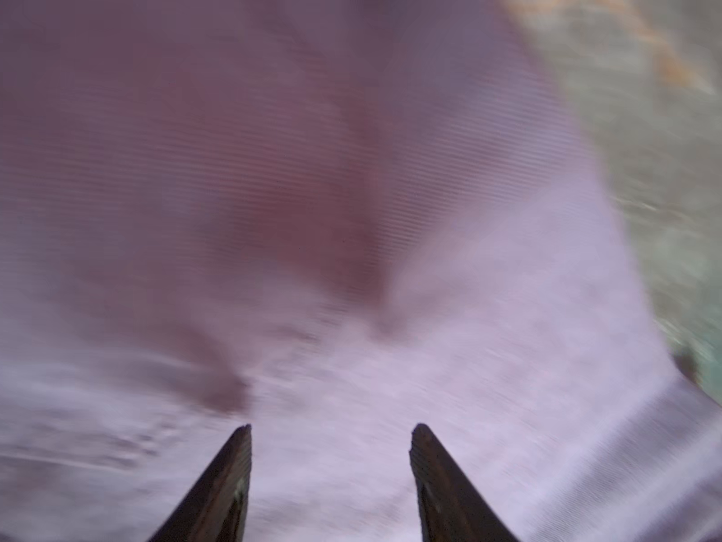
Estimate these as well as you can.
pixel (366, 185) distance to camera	9.5 centimetres
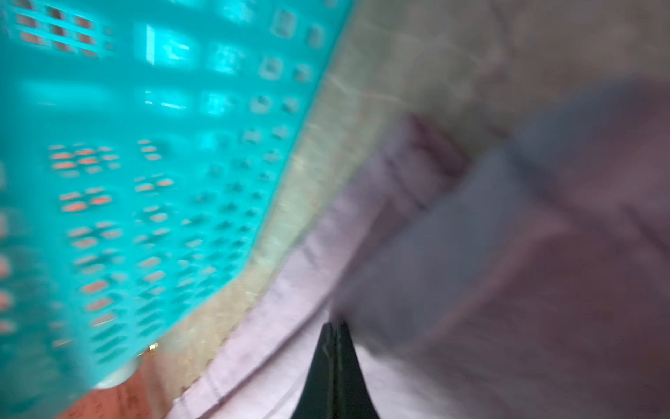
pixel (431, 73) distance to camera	7.1 centimetres
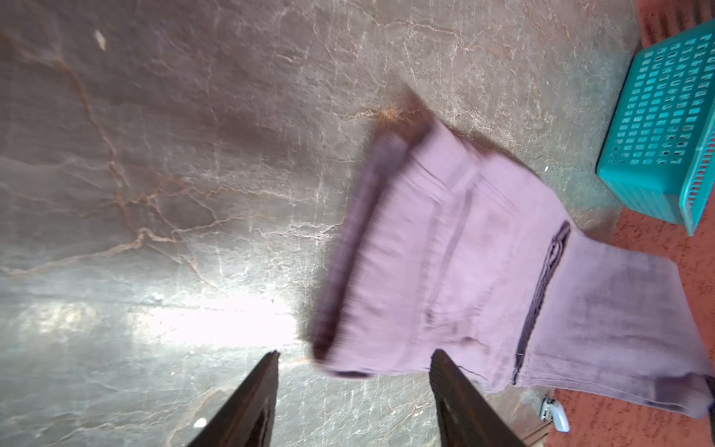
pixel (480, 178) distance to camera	23.4 centimetres
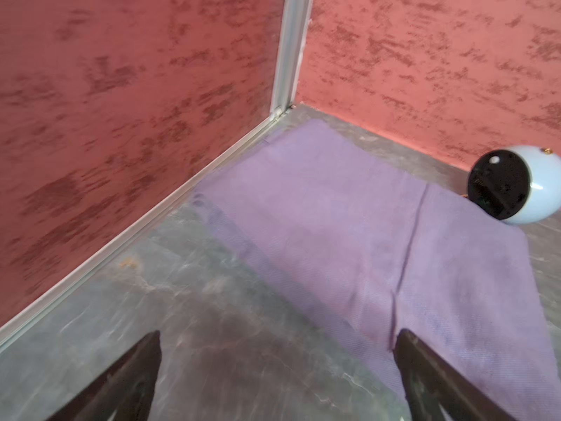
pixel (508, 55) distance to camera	33.1 centimetres
